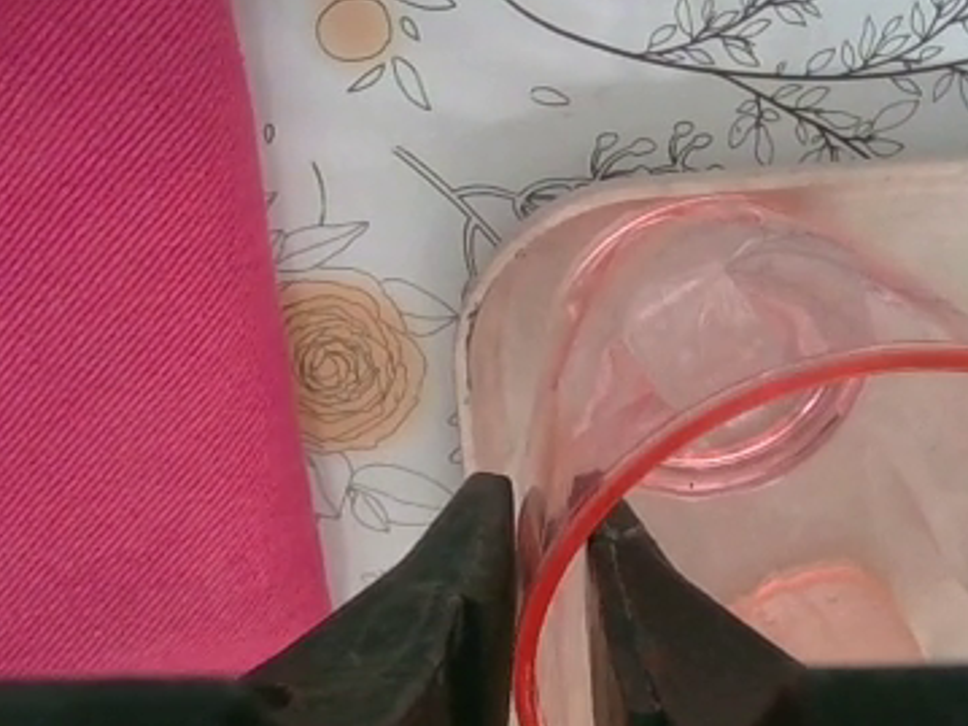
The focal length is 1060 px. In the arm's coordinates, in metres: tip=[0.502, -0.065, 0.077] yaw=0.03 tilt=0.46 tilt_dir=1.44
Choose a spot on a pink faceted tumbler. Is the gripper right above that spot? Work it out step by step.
Pink faceted tumbler: pixel (899, 489)
Going straight down, the gripper lands at: (524, 339)
Offset right in the picture: about 0.076 m
Offset up in the picture: about -0.034 m
Picture right, in the arm's axes = (cos(yaw), sin(yaw)) = (cos(0.03), sin(0.03)) = (1.000, 0.030)
Picture up, in the arm's axes = (-sin(yaw), cos(yaw)) = (-0.030, 1.000)
Move = offset right * picture right + offset up * picture up = 0.076 * (1.000, 0.030) + (-0.034) * (-0.030, 1.000) = (0.077, -0.032) m
New position = tip + move = (0.502, -0.065) + (0.077, -0.032) = (0.579, -0.097) m
Distance to move = sqrt(0.077^2 + (-0.032)^2) = 0.083 m
Lined up (within 0.02 m)? 0.083 >= 0.02, so no
